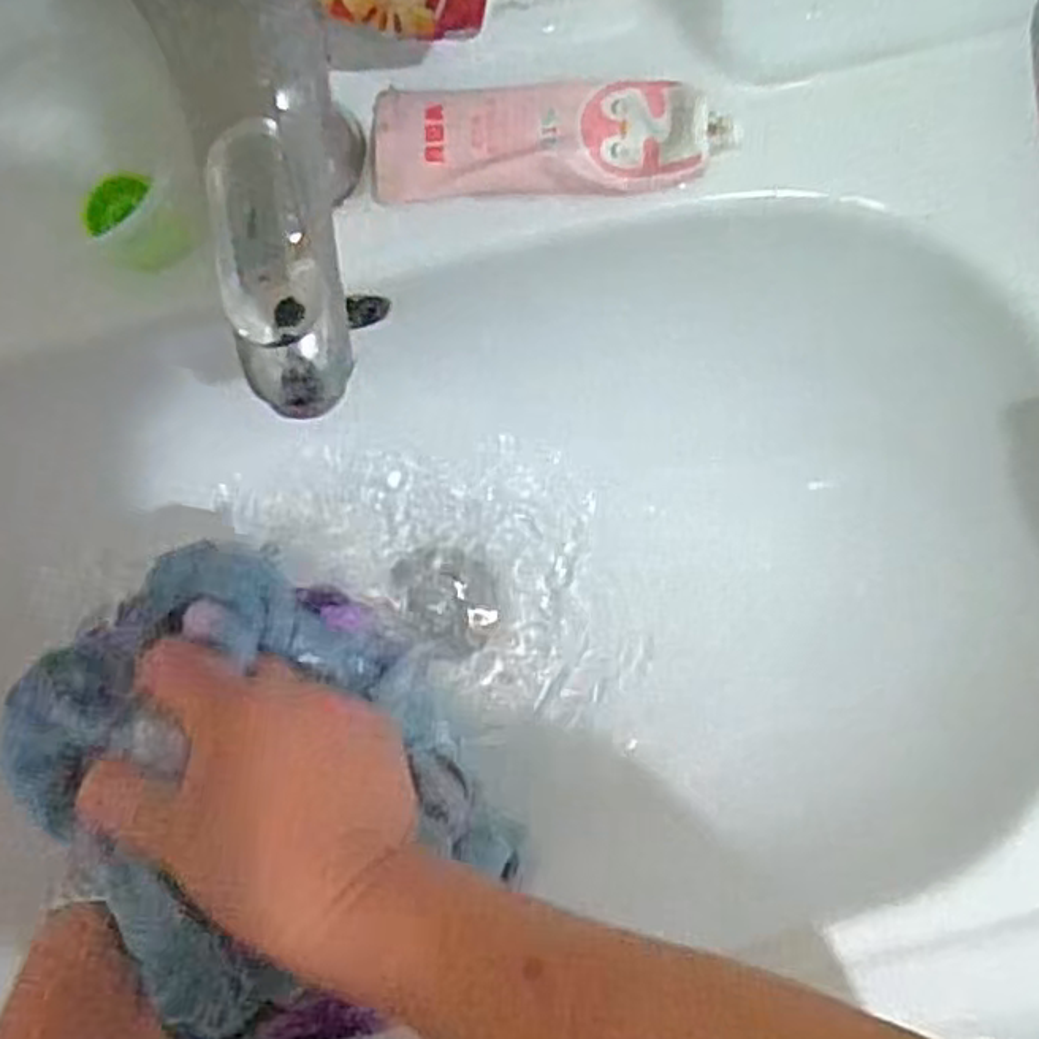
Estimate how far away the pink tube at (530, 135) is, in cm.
37.0
